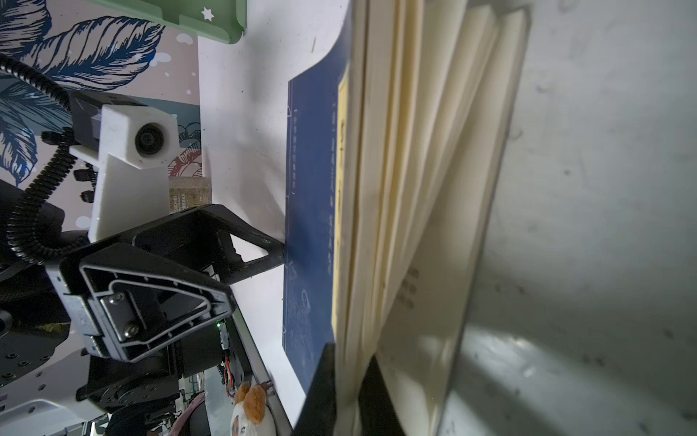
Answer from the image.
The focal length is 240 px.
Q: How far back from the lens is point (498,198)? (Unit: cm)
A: 7.0 cm.
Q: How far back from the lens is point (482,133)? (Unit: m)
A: 0.071 m.
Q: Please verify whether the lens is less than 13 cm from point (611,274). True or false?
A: True.
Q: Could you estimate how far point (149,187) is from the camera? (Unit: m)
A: 0.178 m.
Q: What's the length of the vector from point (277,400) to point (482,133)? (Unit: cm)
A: 28.5 cm.
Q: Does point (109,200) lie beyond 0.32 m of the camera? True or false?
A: False.
